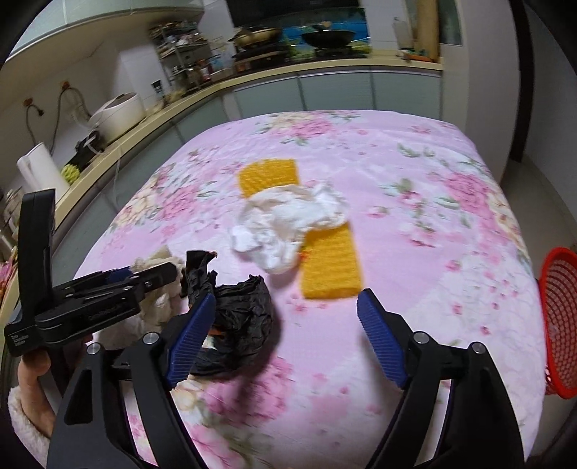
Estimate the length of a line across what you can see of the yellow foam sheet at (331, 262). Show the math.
True size ~ 4.5 cm
Edge pixels: (301, 269), (356, 258)
Apparent size = sqrt((356 - 301)**2 + (269 - 258)**2) = 56 px
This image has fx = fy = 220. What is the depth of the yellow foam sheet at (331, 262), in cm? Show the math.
Depth = focal length * true size / apparent size = 220 * 4.5 / 56 = 17.7 cm
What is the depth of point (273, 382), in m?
0.129
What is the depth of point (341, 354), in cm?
13.3
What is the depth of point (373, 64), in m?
0.747
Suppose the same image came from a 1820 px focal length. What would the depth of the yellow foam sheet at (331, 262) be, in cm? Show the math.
Depth = focal length * true size / apparent size = 1820 * 4.5 / 56 = 146.2 cm
